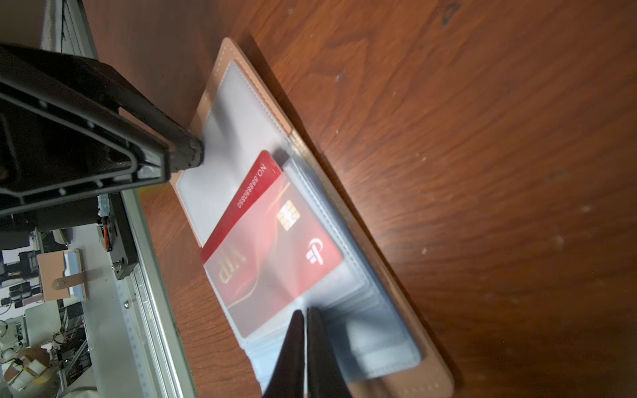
Horizontally, does moving the gripper right lead toward the reddish credit card located at (264, 171)?
(1) No
(2) Yes
(1)
Is the glossy red VIP card located at (277, 253) located right of the jaws in this frame?
(1) Yes
(2) No
(2)
Which vertical direction in the frame moves the gripper away from the reddish credit card located at (264, 171)?
(1) down
(2) up
(1)
Ignoring left and right, is the glossy red VIP card located at (277, 253) up or down from the reddish credit card located at (264, 171) in the picture?
(1) down
(2) up
(1)
